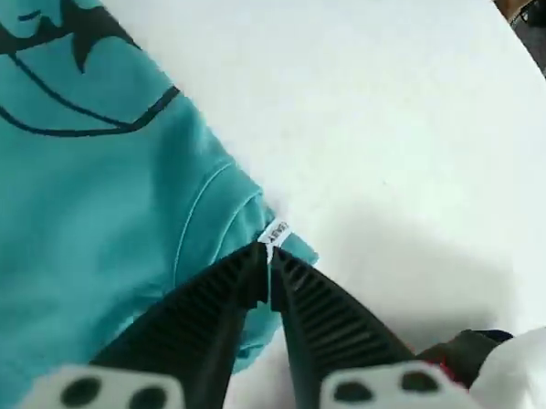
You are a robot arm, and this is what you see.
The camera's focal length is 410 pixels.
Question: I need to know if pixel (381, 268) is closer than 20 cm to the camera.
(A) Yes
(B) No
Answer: (B) No

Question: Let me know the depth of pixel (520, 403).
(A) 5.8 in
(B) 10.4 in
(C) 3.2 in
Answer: (A) 5.8 in

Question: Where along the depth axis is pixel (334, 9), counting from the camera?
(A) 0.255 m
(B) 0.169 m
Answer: (A) 0.255 m

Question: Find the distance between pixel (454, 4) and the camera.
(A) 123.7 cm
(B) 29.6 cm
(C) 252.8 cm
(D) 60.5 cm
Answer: (B) 29.6 cm

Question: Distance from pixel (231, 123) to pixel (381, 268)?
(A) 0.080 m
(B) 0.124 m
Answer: (B) 0.124 m

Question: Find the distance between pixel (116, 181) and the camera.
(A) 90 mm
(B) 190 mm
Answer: (B) 190 mm

